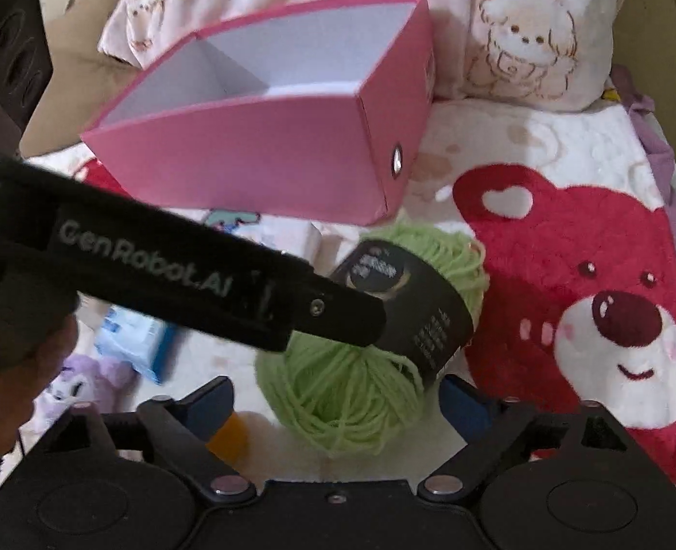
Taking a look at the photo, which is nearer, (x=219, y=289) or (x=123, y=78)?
(x=219, y=289)

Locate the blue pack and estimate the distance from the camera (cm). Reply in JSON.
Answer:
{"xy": [136, 336], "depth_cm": 22.9}

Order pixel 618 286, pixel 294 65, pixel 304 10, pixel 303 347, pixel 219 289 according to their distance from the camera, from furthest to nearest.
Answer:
pixel 294 65
pixel 304 10
pixel 618 286
pixel 303 347
pixel 219 289

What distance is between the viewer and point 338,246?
9.89 inches

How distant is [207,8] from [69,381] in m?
0.425

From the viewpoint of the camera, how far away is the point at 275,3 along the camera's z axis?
32.0cm

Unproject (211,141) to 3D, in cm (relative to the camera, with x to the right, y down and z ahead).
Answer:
(-8.2, -8.9, 21.8)

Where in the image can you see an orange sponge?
[228,436]

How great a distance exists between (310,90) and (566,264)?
32.0 centimetres

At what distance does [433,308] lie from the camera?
14.4 cm

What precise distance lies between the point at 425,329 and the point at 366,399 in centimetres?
3.7

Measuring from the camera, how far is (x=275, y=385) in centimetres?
14.2

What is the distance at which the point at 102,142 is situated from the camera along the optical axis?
0.829ft

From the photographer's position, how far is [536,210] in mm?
224

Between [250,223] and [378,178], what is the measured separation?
0.128 meters

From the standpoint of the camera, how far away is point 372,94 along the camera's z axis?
0.174 meters

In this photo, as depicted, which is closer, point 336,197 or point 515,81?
point 336,197

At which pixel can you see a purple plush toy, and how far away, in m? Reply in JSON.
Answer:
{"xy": [83, 380], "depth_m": 0.202}

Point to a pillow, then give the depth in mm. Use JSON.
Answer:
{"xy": [525, 35], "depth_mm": 242}

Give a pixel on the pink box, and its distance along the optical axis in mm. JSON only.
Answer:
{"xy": [262, 157], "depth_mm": 219}

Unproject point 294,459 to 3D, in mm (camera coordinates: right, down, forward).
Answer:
(-23, 98, 176)

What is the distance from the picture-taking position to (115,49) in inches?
15.56
